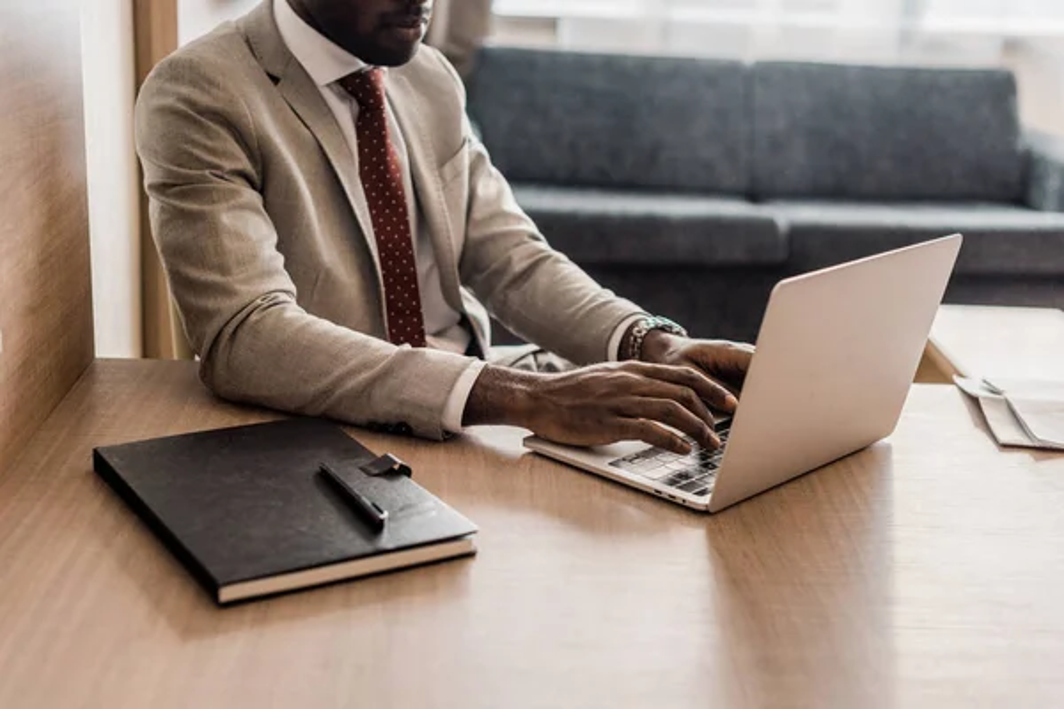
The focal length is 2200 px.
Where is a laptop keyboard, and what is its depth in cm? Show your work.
Pixel: (678, 465)
Endpoints: (614, 467), (719, 465)
Apparent span = sqrt((719 - 614)^2 + (467 - 465)^2) = 105 px
Real span: about 10.1 cm
Depth = focal length * real span / apparent span = 2200 * 10.1 / 105 = 211.6 cm
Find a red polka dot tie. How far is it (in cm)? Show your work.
Pixel: (385, 208)
Endpoints: (364, 73), (414, 346)
Apparent span = sqrt((414 - 364)^2 + (346 - 73)^2) = 278 px
Real span: about 33.3 cm
Depth = focal length * real span / apparent span = 2200 * 33.3 / 278 = 263.5 cm
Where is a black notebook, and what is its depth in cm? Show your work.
Pixel: (277, 507)
Endpoints: (96, 472), (469, 536)
Apparent span = sqrt((469 - 96)^2 + (536 - 472)^2) = 378 px
Real span: about 33.3 cm
Depth = focal length * real span / apparent span = 2200 * 33.3 / 378 = 193.8 cm
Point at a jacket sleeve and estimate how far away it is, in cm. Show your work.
Pixel: (258, 279)
Endpoints: (140, 94), (396, 431)
Apparent span = sqrt((396 - 140)^2 + (431 - 94)^2) = 423 px
Real span: about 44.7 cm
Depth = focal length * real span / apparent span = 2200 * 44.7 / 423 = 232.5 cm
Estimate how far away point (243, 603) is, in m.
1.826
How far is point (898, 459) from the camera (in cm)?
221.4
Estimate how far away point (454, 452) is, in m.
2.176
